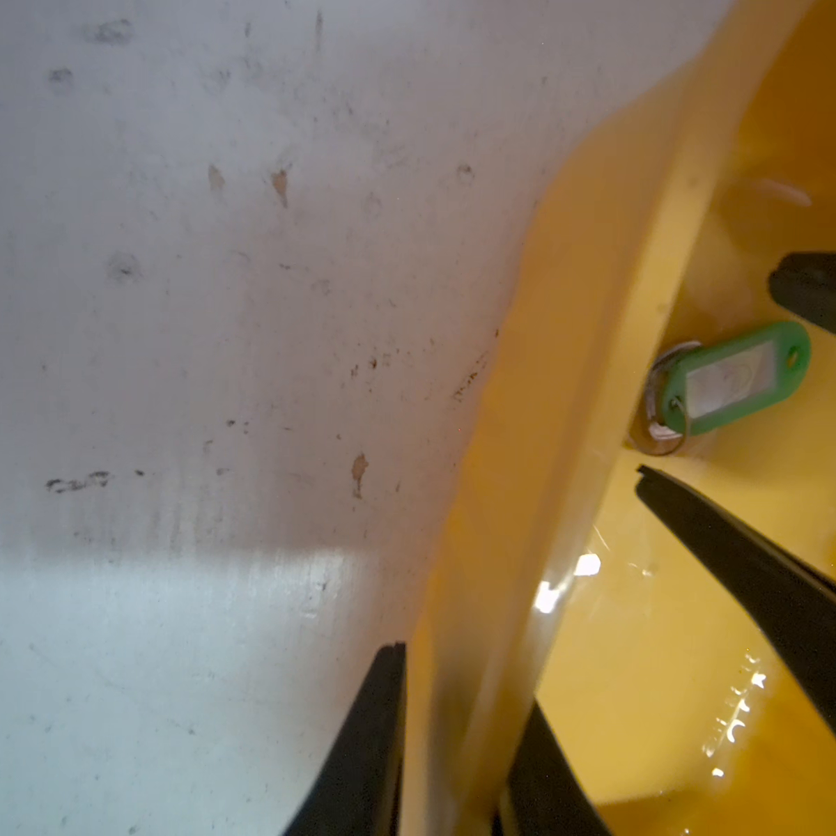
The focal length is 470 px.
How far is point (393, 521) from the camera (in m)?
0.12
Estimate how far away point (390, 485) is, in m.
0.12
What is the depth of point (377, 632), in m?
0.13
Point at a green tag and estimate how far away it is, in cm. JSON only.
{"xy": [733, 378], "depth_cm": 12.2}
